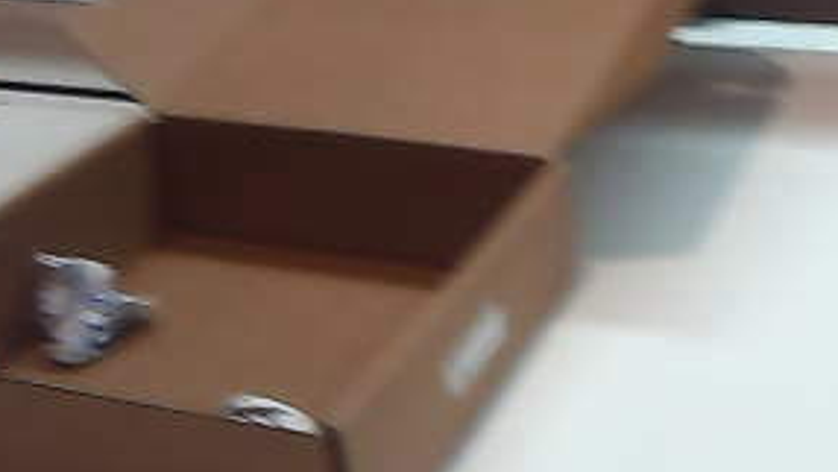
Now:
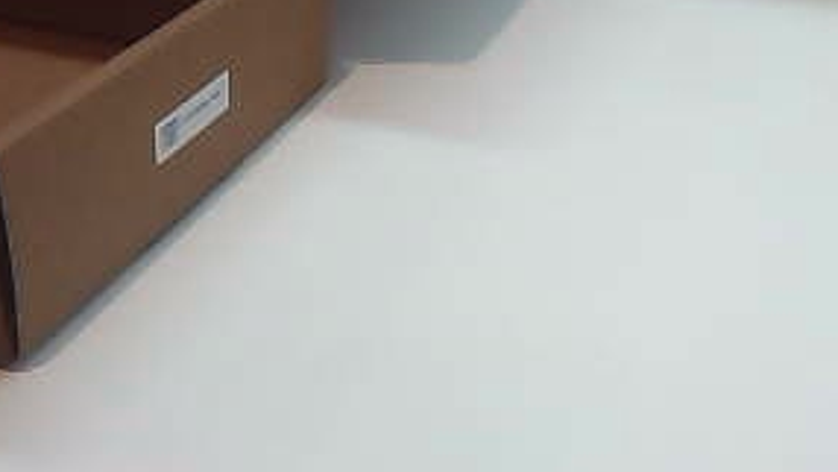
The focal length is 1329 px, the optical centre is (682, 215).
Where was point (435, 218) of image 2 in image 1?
[677, 417]
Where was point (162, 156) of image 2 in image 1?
[454, 389]
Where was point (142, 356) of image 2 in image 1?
out of view
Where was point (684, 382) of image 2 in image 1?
out of view
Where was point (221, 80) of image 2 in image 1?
[493, 314]
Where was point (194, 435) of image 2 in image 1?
out of view
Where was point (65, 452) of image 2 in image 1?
out of view
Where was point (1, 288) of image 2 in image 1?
out of view
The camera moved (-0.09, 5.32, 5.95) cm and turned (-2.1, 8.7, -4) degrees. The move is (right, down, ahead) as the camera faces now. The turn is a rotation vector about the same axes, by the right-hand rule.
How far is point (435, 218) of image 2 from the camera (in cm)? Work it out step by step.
In image 1: (677, 417)
Lens distortion: small
With the camera's turn undone = (677, 417) rotated by (2.1, -8.7, 4) degrees = (462, 362)
Parallax in y = 362 - 218 = 144 px
Pixels from centre = 362 - 215 = 147 px
Depth = (focal length · move down - pixels from centre · move ahead) / parallax = (1329 · 5.32 - 147 · 5.95) / 144 = (7070.28 - 874.65) / 144 = 6195.63 / 144 = 43.0 cm
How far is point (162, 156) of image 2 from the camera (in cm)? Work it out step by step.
In image 1: (454, 389)
Lens distortion: small
With the camera's turn undone = (454, 389) rotated by (2.1, -8.7, 4) degrees = (230, 321)
Parallax in y = 321 - 156 = 165 px
Pixels from centre = 321 - 215 = 106 px
Depth = (focal length · move down - pixels from centre · move ahead) / parallax = (1329 · 5.32 - 106 · 5.95) / 165 = (7070.28 - 630.7) / 165 = 6439.58 / 165 = 39.0 cm
